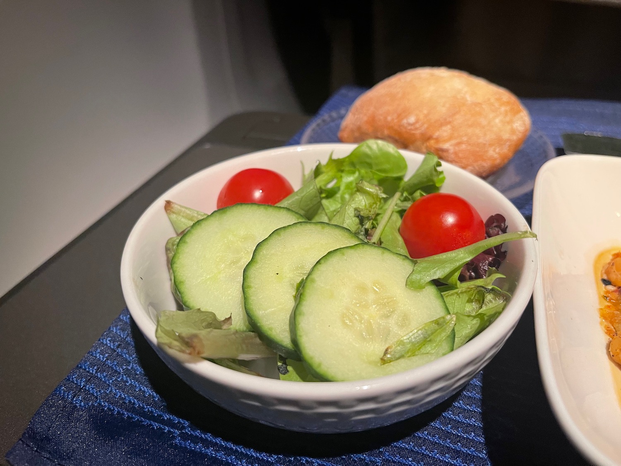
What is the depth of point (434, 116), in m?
0.231
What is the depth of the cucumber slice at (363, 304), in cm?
11.3
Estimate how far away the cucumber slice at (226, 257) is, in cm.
13.4
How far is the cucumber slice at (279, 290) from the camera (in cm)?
12.2
